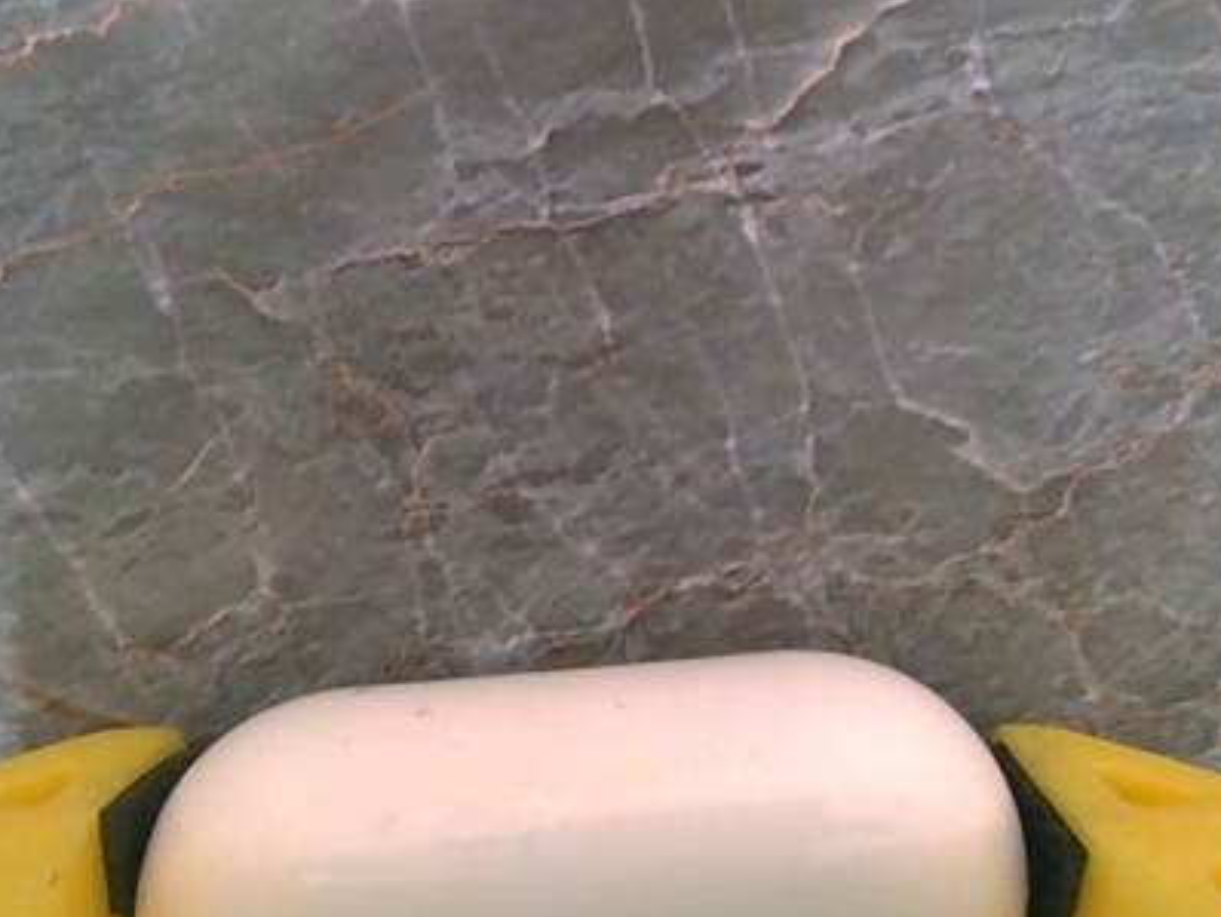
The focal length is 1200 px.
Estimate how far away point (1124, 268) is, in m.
0.086
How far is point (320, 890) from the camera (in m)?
0.071
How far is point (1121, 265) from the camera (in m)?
0.086
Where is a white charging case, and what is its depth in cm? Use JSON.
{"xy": [731, 863], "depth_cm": 7.2}
